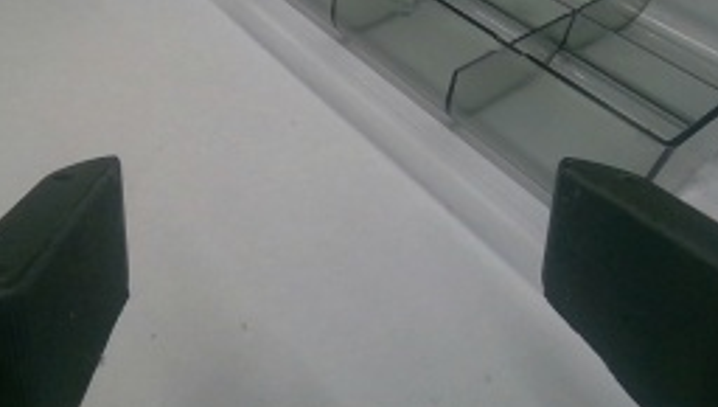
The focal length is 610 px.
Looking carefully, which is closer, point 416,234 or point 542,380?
point 542,380

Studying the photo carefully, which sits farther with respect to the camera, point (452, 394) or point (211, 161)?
point (211, 161)

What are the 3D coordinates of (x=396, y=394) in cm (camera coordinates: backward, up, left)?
(-14.9, -4.4, -0.8)

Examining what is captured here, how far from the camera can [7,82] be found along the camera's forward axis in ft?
0.65

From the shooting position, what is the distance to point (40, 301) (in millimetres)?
61

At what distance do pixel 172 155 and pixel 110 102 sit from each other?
0.03 meters

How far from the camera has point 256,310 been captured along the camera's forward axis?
0.16 m

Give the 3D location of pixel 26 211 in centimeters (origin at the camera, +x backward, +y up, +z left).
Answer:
(-7.0, -0.1, 4.1)

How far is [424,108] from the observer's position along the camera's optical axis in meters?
0.21

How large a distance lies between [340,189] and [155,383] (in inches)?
3.07

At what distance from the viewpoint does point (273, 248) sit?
17.1 centimetres

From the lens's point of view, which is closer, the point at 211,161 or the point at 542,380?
the point at 542,380

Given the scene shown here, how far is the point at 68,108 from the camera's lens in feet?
0.64

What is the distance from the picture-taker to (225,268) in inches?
6.47

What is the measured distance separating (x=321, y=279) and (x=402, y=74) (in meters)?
0.08

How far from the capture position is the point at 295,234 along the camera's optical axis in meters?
0.17

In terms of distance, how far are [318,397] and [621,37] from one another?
0.600 feet

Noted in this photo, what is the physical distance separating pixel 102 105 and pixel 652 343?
0.576 ft

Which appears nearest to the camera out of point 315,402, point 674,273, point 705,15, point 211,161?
point 674,273

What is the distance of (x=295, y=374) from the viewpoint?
0.488 feet

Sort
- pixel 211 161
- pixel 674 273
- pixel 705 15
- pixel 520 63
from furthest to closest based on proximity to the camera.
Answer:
pixel 705 15
pixel 211 161
pixel 520 63
pixel 674 273

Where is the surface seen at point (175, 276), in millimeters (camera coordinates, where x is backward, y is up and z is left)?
(-160, -20, 49)

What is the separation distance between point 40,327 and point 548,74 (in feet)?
0.45
